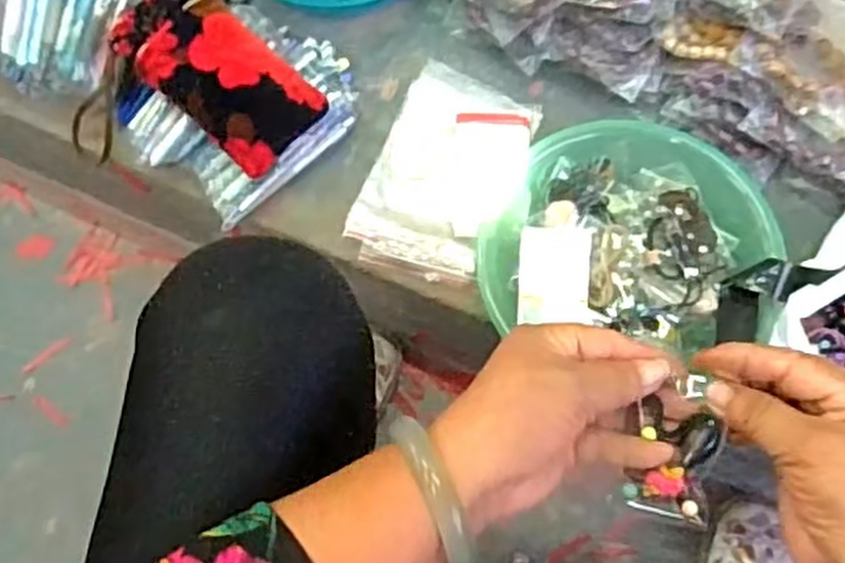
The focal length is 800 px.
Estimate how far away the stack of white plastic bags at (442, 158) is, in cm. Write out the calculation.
Opposite edges: (467, 75), (374, 265)
Actual span ~ 19.0 cm
Apparent span = sqrt((467 - 374)**2 + (265 - 75)**2) = 212 px
Distance from the camera = focal length * actual span / apparent span = 800 * 19.0 / 212 = 71.7 cm
